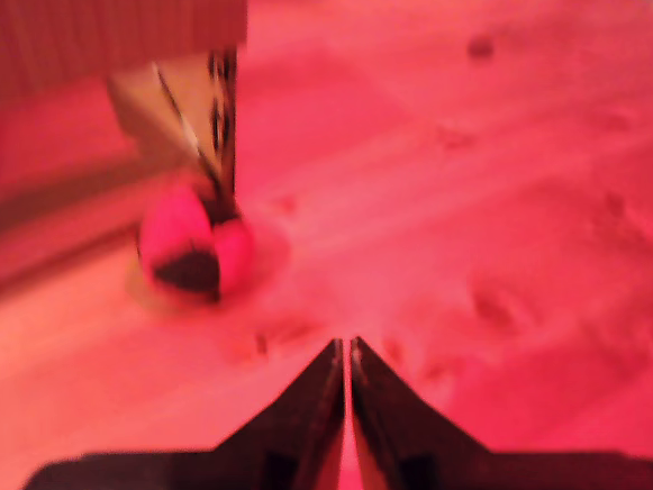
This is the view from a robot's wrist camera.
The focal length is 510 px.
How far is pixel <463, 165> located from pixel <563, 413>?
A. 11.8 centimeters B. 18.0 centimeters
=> B.
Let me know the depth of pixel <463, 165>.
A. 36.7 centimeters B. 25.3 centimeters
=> A.
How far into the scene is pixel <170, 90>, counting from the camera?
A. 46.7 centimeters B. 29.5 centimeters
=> B.
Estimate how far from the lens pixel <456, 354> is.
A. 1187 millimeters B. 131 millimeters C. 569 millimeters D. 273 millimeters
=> D.
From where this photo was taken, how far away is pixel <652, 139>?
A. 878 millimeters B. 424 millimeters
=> B.
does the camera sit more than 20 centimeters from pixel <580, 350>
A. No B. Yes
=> B.
